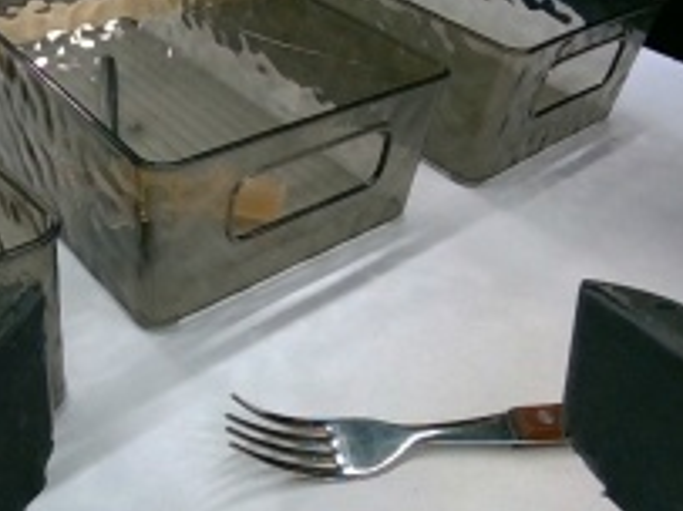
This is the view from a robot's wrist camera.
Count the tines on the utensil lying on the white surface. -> Four tines
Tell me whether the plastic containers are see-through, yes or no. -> Yes, the plastic containers are see-through.
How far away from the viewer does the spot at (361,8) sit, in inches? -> around 15.5 inches
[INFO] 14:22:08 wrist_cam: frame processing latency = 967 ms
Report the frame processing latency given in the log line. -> The frame processing latency is 967 ms.
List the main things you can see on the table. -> Clear grey plastic bins and a fork
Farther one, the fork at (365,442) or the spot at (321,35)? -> the spot at (321,35)
